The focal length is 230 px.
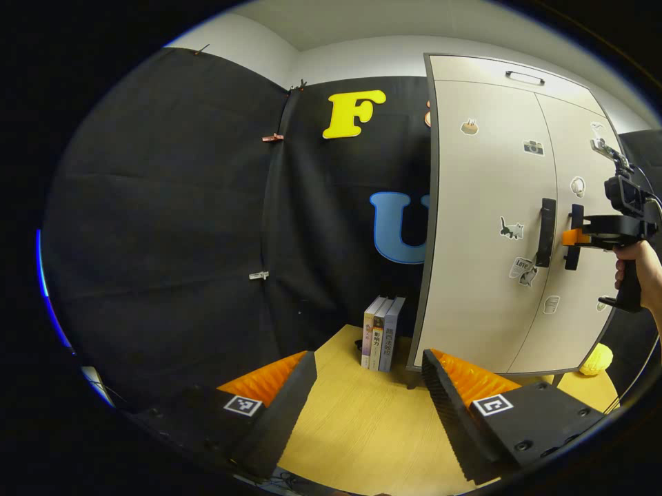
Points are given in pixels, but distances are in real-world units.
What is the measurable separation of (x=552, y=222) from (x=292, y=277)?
1.00 metres

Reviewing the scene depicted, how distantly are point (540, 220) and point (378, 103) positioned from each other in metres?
0.88

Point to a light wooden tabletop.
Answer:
(369, 427)

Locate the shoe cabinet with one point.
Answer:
(480, 275)

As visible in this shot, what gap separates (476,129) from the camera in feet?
1.04

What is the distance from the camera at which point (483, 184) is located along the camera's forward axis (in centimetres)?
33.4

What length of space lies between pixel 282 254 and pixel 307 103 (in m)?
0.88

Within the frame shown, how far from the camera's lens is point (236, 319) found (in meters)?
0.86

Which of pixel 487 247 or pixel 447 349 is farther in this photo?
pixel 447 349

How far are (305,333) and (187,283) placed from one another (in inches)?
26.30

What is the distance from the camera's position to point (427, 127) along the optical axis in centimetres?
72.0

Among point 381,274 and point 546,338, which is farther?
point 381,274

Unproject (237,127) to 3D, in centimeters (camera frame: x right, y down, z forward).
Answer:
(-42.5, -57.5, 75.1)

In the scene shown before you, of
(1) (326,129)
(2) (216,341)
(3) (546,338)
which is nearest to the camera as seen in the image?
(3) (546,338)

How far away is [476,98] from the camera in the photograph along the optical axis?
0.30 metres

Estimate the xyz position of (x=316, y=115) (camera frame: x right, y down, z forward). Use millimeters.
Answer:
(-100, -731, 898)

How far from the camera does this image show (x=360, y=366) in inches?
26.08

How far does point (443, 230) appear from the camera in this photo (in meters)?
0.39

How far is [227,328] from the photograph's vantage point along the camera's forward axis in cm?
82.3
